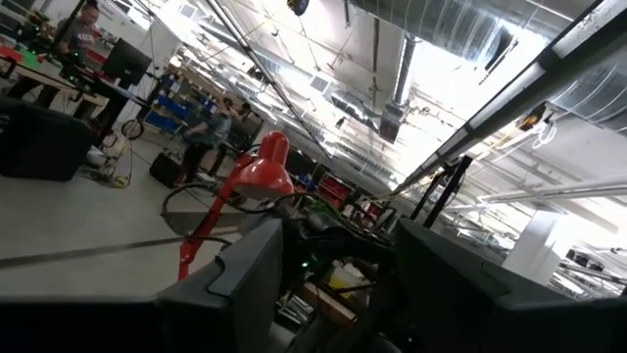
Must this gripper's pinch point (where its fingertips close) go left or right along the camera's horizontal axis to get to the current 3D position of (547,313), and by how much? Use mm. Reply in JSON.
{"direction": "right", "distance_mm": 24}

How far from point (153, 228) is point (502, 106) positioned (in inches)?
141.16

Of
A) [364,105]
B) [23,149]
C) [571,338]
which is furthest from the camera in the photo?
[364,105]

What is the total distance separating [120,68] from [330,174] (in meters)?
3.285

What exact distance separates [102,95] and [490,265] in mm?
4897

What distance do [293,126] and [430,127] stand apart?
7.462 ft

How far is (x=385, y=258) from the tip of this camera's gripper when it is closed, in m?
0.528

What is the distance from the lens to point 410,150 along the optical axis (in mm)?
5225

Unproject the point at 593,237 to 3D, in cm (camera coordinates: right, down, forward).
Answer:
(365.8, 77.6, 412.8)

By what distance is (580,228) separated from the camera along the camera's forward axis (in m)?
4.162

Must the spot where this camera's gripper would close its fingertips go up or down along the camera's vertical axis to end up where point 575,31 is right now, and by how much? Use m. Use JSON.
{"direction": "up", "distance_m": 0.652}

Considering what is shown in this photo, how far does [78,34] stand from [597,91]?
4617mm

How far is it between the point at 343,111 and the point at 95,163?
12.101 ft

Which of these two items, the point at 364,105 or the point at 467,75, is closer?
the point at 467,75

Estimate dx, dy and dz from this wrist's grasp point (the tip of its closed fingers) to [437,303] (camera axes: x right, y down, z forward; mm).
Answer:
(19, 11, -33)

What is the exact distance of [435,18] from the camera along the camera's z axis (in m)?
2.135

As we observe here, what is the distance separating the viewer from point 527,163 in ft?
13.174

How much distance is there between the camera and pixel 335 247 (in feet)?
1.699

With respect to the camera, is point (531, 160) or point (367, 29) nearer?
point (367, 29)

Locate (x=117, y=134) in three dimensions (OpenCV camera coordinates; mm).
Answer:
(-3016, -669, 4780)

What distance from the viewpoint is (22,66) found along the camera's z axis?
2855 mm

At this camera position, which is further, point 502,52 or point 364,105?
point 364,105

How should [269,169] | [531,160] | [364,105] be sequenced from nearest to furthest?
[269,169]
[531,160]
[364,105]

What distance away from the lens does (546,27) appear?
5.601 feet

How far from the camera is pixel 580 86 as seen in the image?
1845 millimetres

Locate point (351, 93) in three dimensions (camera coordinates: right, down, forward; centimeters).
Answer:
(57.2, -136.6, 508.8)

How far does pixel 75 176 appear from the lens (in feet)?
12.262
